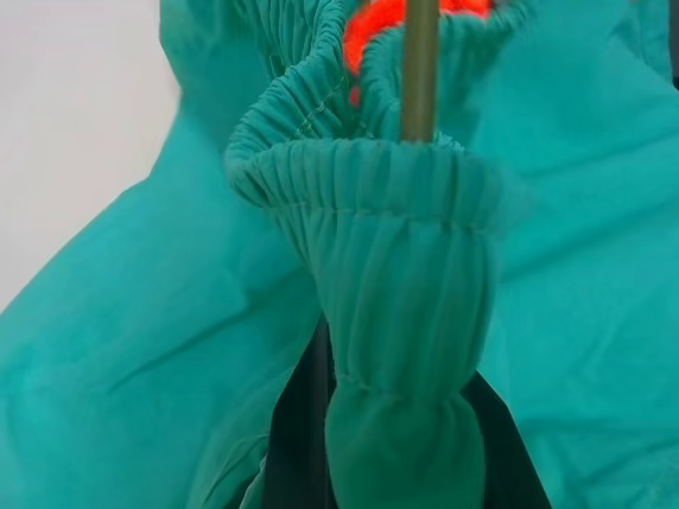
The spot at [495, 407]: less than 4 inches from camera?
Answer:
Yep
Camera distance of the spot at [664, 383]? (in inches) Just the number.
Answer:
4.9
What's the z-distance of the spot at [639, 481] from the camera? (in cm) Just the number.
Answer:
12.1
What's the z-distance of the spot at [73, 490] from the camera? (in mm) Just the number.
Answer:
137
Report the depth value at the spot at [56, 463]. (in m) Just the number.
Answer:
0.140
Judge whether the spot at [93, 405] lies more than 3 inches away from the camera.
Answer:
Yep
